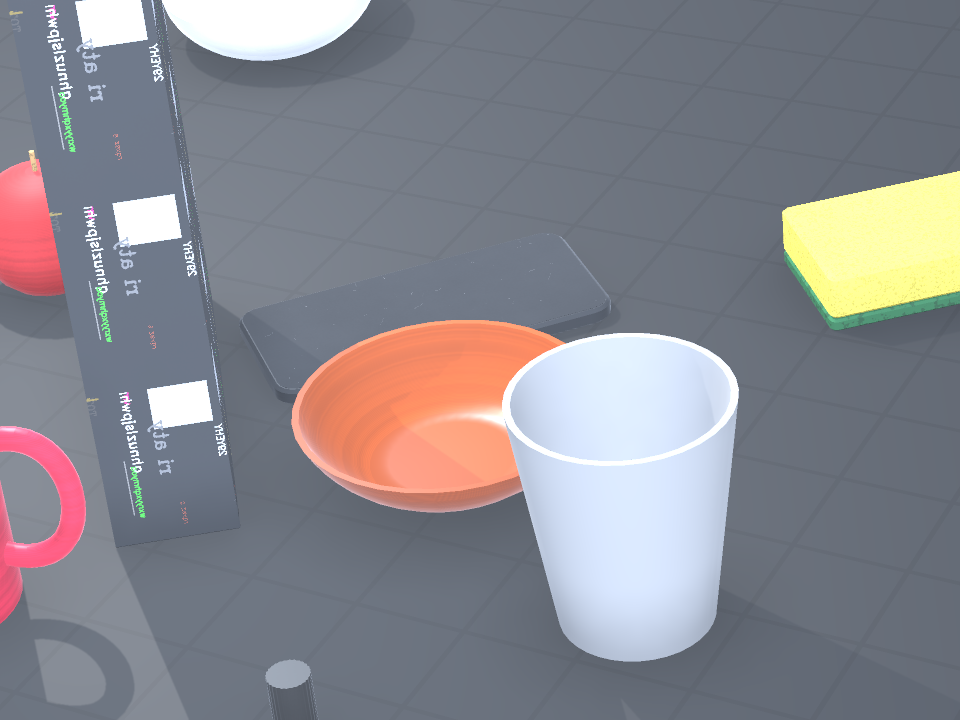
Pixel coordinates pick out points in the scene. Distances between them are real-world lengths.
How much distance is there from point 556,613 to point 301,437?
14.0 centimetres

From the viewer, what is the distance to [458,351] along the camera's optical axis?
1313 mm

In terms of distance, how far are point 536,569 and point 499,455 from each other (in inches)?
3.09

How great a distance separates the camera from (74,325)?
1190mm

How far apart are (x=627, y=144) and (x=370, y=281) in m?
0.18

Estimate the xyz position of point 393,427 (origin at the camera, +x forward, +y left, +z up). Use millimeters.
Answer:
(1298, 38, -29)

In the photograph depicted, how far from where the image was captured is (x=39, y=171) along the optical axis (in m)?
1.40

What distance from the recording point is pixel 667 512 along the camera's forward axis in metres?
1.11

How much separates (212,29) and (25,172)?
0.21 m

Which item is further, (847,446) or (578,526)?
(847,446)

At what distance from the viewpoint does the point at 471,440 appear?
1285 millimetres

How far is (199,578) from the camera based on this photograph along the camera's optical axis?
48.32 inches

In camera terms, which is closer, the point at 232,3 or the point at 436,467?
the point at 436,467

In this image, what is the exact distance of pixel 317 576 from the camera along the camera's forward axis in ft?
4.00

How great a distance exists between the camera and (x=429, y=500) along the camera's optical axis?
1212 millimetres

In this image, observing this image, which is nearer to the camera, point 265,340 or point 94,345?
point 94,345

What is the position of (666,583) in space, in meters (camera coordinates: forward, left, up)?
(1.131, -0.071, -0.085)
